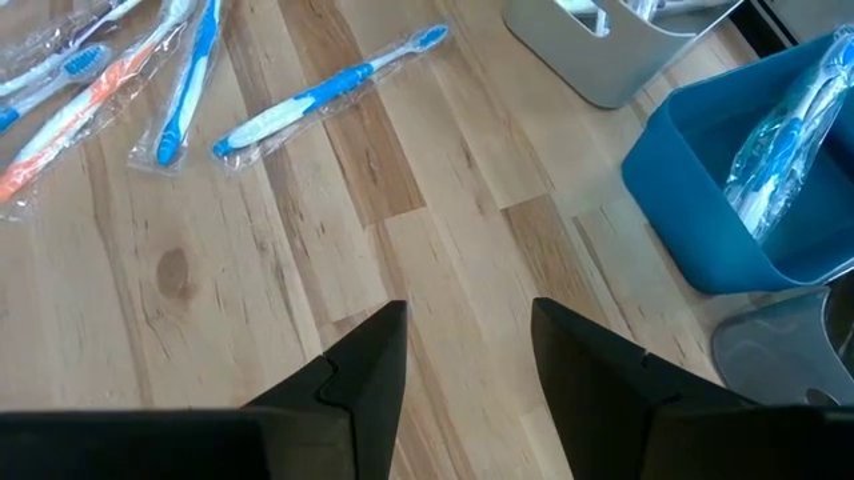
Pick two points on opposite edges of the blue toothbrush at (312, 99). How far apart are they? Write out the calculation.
Physical span ~ 18.8 cm
Endpoints: (213, 151), (447, 31)
Span in pixels = sqrt((447 - 213)**2 + (151 - 31)**2) = 263 px
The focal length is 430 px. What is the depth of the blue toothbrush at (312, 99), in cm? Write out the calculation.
Depth = focal length * physical span / span in pixels = 430 * 18.8 / 263 = 30.7 cm
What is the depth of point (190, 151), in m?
0.268
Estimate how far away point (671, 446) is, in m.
0.054
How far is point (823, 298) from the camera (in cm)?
20.0
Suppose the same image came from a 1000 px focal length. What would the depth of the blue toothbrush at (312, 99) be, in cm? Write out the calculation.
Depth = focal length * physical span / span in pixels = 1000 * 18.8 / 263 = 71.5 cm
